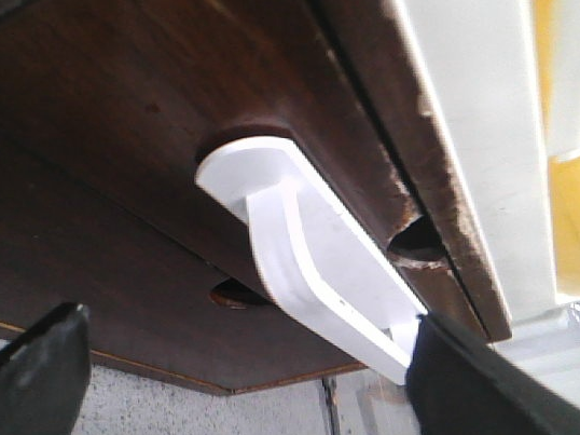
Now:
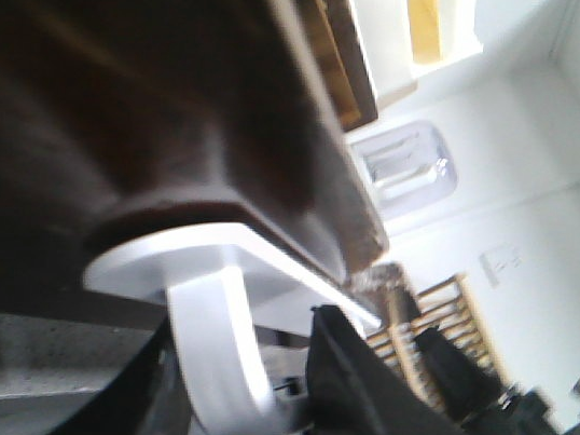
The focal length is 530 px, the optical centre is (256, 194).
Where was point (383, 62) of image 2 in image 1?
[524, 297]
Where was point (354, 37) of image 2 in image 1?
[494, 283]
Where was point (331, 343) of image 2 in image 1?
on the gripper
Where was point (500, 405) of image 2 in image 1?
out of view
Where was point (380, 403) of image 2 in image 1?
on the gripper
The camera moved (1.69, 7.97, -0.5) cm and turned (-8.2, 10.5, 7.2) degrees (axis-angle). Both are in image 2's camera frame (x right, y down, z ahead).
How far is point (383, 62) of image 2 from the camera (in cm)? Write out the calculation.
Same point in image 1: (524, 297)
Lens distortion: small
Without the rotation = (524, 297) rotated by (8.2, -10.5, -7.2) degrees = (414, 190)
Shift in y = 190 − 62 = 128 px
Pixels from centre = 190 − 194 = -4 px
Depth = (focal length × move down − pixels from centre × move ahead) / shift = (530 × 7.97 − (-4) × (-0.5)) / 128 = (4224.1 − 2) / 128 = 4222.1 / 128 = 33.0 cm
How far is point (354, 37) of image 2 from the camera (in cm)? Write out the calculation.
Same point in image 1: (494, 283)
Lens distortion: small
Without the rotation = (494, 283) rotated by (8.2, -10.5, -7.2) degrees = (387, 181)
Shift in y = 181 − 37 = 144 px
Pixels from centre = 181 − 194 = -13 px
Depth = (focal length × move down − pixels from centre × move ahead) / shift = (530 × 7.97 − (-13) × (-0.5)) / 144 = (4224.1 − 6.5) / 144 = 4217.6 / 144 = 29.3 cm
